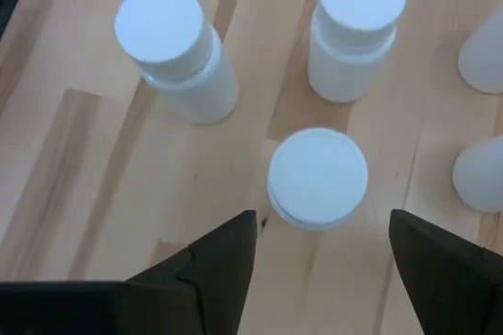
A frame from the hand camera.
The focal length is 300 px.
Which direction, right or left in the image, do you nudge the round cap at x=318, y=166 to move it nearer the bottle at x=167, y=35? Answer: left
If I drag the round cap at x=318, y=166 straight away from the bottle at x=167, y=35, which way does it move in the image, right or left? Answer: right
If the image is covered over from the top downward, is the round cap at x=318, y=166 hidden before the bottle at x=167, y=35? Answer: no
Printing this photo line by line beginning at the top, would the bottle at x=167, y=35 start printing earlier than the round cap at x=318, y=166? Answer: yes
